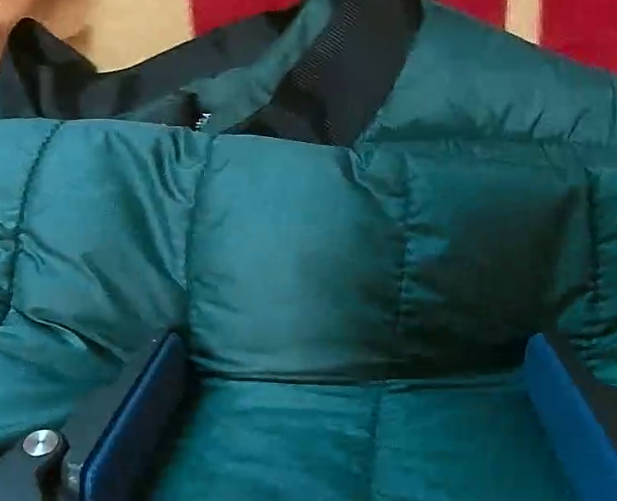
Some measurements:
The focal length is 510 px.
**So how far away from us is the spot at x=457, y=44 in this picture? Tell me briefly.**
Depth: 5.4 inches.

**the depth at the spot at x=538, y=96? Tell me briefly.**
I'd estimate 5.1 inches.

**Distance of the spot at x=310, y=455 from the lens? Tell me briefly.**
3.8 inches.

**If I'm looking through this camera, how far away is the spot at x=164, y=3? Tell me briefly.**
I'd say 7.1 inches.

